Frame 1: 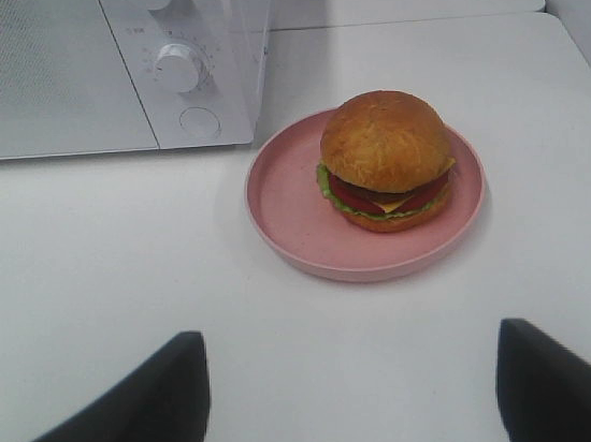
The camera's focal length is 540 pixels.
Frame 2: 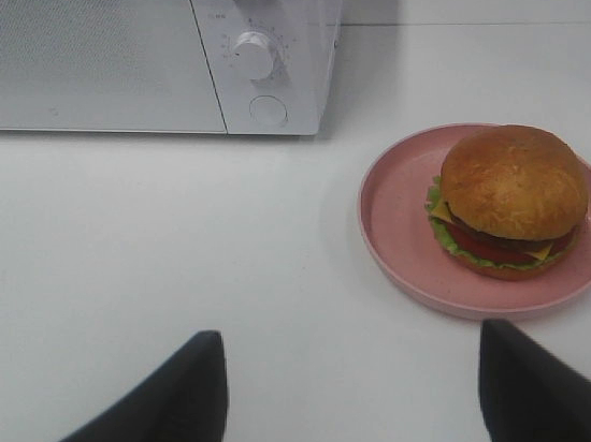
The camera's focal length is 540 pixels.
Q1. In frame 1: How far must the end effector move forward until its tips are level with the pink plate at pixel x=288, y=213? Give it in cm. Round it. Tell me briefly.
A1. The pink plate at pixel x=288, y=213: 34 centimetres.

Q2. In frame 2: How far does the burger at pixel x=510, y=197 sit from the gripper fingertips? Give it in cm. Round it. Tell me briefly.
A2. approx 27 centimetres

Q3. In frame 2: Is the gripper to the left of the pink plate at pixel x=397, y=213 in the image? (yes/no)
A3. Yes

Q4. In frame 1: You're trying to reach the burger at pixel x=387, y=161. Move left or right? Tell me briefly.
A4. Right.

